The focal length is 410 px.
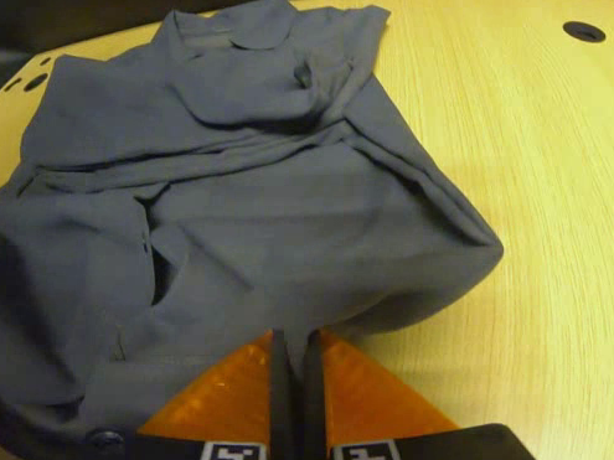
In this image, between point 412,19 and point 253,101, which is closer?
point 253,101

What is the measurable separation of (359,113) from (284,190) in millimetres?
90

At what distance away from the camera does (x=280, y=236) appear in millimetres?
243

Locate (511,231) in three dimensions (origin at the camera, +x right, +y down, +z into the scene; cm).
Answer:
(13.0, 0.5, 23.0)

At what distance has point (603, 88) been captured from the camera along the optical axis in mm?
277

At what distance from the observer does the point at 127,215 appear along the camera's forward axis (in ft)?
0.821

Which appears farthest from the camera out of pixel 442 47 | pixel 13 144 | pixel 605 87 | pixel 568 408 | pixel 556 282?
pixel 13 144

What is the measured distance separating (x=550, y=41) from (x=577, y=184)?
0.230 metres

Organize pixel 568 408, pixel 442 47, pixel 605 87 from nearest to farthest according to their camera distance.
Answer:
1. pixel 568 408
2. pixel 605 87
3. pixel 442 47

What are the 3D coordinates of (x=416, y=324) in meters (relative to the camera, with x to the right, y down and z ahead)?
(0.060, 0.061, 0.211)

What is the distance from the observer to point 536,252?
0.217 m

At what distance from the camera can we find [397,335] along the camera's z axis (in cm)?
21.0

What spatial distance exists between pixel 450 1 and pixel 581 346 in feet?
1.562

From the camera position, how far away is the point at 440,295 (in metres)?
0.202

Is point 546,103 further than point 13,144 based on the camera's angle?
No

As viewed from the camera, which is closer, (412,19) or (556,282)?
(556,282)

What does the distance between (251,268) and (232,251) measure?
0.66 inches

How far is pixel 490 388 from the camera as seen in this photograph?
0.180 meters

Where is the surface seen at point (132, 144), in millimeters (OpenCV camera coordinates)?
(-148, -78, 305)

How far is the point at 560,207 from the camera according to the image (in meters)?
0.229

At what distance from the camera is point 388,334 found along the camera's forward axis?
0.695 feet

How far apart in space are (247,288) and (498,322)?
0.143m

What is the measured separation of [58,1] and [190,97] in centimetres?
43.1
